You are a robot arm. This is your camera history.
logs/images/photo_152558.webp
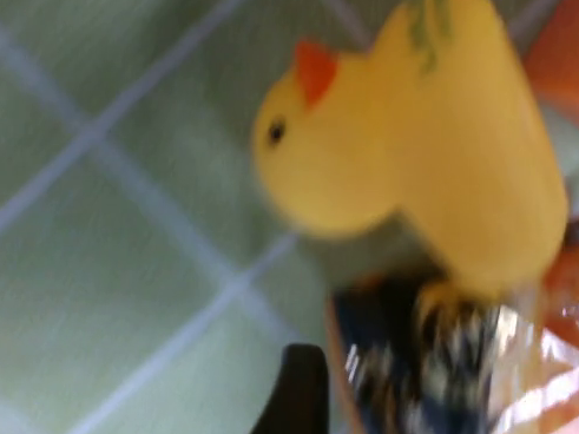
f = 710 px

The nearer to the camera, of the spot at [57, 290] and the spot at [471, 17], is the spot at [471, 17].
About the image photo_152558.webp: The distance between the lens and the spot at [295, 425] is 8.6 centimetres.
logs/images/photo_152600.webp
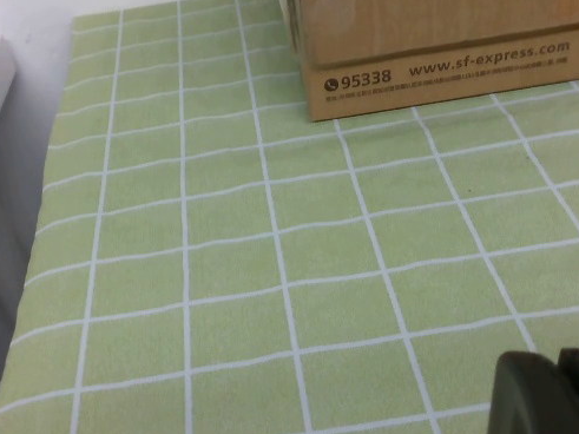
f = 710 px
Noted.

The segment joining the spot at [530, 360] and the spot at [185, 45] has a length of 48.7 centimetres.
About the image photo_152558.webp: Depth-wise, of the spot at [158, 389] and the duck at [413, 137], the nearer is the duck at [413, 137].
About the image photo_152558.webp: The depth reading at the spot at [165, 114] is 13.5 centimetres.
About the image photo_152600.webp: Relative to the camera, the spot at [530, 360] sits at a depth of 10.7 centimetres.
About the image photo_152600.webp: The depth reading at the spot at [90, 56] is 55.8 centimetres.
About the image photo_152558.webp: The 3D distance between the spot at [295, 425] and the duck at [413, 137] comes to 5.0 centimetres.
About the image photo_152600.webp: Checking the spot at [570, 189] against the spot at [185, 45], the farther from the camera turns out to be the spot at [185, 45].
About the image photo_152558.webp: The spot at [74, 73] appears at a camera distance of 13.0 centimetres.
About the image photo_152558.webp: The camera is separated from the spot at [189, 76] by 13.4 centimetres.
